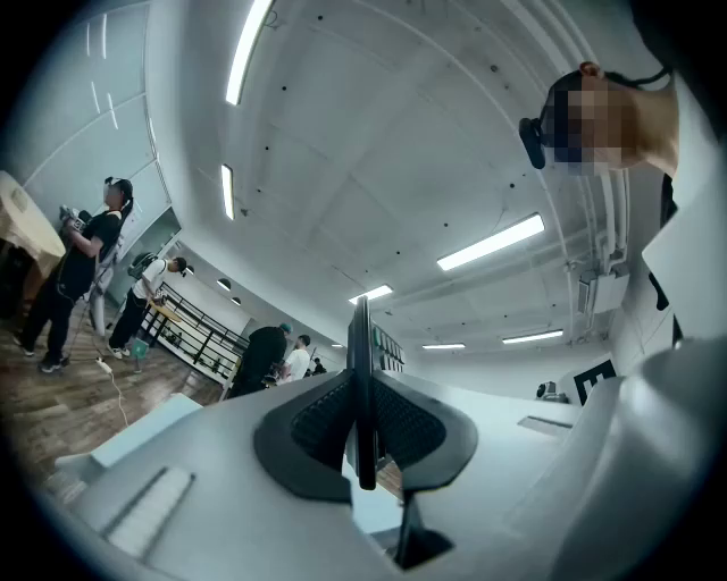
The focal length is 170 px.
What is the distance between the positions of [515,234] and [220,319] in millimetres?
10354

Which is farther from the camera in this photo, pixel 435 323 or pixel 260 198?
pixel 435 323

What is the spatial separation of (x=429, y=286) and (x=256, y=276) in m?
4.138

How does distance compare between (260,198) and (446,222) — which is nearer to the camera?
(446,222)

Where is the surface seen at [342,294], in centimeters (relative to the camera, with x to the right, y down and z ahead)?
(-60.6, 23.5, 516.8)

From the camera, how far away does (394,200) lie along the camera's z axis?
8.043ft

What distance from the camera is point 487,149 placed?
140.9cm

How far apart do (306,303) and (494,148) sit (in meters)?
4.813

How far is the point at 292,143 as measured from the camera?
2.118 meters

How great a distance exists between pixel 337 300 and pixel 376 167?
368.4 centimetres

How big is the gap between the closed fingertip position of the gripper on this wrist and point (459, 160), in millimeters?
2533

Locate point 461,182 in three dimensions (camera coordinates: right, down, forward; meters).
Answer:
(1.299, -1.374, 1.857)

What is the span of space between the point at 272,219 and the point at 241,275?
1.553 meters

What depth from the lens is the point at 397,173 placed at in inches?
82.95

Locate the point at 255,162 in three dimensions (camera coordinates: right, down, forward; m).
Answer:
(-2.043, -2.366, 2.524)

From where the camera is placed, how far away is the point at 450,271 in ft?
10.028

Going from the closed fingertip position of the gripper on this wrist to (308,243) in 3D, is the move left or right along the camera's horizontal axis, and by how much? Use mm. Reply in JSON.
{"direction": "left", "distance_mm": 1327}

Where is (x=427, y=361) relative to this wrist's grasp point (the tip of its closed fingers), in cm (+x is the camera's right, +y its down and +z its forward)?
(237.0, 268.1, 563.6)

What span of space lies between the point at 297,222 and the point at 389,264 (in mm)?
2256

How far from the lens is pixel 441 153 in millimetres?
1689

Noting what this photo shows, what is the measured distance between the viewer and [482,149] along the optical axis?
4.723ft

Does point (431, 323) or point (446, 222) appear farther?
point (431, 323)

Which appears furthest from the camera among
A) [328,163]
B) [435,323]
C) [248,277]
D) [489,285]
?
[435,323]

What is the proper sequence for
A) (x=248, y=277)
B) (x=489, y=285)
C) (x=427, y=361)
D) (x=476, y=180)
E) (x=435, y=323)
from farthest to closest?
(x=427, y=361)
(x=435, y=323)
(x=248, y=277)
(x=489, y=285)
(x=476, y=180)

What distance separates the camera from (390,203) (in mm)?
2526

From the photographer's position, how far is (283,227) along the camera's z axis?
3.860 meters

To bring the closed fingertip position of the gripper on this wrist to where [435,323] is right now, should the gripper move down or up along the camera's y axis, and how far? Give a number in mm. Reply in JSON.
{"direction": "down", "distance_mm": 1008}
